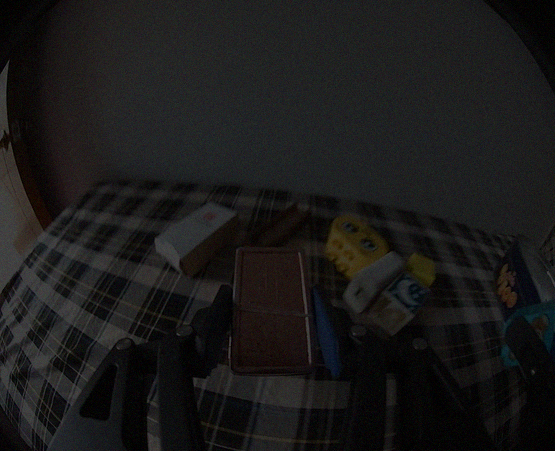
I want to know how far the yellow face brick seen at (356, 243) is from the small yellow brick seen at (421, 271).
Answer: 70 mm.
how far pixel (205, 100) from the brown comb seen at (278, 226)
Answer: 209 mm.
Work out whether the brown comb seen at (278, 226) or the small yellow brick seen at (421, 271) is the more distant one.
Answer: The brown comb.
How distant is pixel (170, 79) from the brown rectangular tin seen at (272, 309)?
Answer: 333 mm.
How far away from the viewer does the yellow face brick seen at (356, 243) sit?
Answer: 176 mm.
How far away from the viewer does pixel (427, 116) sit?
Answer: 204 mm.
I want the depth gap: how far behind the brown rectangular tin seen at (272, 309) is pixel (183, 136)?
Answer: 174 mm.
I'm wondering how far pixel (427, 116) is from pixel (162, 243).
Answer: 368 mm.
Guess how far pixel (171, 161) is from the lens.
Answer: 304 mm.
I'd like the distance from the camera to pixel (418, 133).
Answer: 224 mm.
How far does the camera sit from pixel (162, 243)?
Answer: 171 mm.
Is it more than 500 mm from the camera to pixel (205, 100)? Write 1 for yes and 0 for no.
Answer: 0
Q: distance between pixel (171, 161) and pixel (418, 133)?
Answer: 385 mm.
